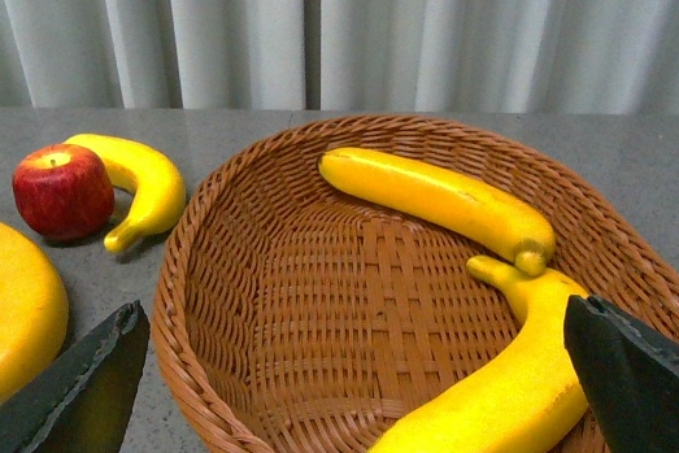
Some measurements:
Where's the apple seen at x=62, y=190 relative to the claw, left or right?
left

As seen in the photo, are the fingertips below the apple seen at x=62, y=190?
yes

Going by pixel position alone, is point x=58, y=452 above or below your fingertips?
below

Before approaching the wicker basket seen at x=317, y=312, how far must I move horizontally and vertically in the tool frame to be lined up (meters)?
right: 0.002, down: 0.145

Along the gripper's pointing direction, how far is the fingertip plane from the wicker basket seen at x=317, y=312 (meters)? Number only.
0.156

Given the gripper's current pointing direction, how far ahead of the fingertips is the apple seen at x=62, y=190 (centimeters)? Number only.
23.8

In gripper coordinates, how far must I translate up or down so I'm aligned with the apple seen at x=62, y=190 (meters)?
down: 0.108

